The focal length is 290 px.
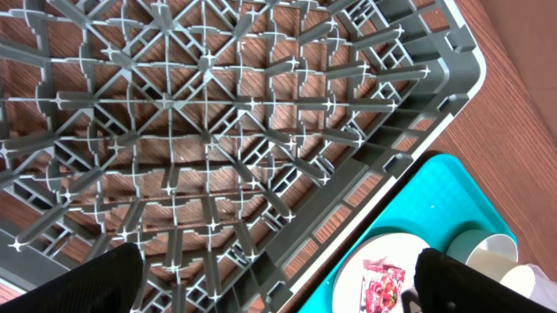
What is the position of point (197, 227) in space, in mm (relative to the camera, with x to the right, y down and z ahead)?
(-99, 87, 348)

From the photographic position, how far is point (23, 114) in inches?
11.04

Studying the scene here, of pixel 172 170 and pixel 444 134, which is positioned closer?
pixel 172 170

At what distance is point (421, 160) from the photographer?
0.434m

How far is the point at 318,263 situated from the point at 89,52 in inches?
12.28

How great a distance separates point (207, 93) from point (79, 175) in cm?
16.0

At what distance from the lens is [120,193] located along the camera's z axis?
1.048 ft

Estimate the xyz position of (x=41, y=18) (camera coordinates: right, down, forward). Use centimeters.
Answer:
(-22.3, -13.1, 26.9)

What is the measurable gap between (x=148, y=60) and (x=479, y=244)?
20.87 inches

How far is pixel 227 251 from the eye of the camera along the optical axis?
1.168ft

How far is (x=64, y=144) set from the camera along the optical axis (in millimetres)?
290

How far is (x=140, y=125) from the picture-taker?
31.1cm

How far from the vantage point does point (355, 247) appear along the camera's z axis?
16.28 inches

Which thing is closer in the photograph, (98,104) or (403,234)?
(98,104)

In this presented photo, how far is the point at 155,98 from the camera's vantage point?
0.309 metres

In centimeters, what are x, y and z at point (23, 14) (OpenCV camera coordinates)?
(-23.5, -13.1, 26.4)

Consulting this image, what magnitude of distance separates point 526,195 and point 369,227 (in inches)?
13.56

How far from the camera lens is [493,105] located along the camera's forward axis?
46.1 centimetres

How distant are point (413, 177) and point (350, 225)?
0.609 ft

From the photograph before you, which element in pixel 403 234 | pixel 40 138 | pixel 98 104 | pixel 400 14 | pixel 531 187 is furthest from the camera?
pixel 531 187

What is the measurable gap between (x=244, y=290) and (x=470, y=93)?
0.346 m

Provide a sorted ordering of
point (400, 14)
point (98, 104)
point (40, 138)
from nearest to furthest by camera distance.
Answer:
point (40, 138), point (98, 104), point (400, 14)

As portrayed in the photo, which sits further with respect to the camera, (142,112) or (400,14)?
(400,14)
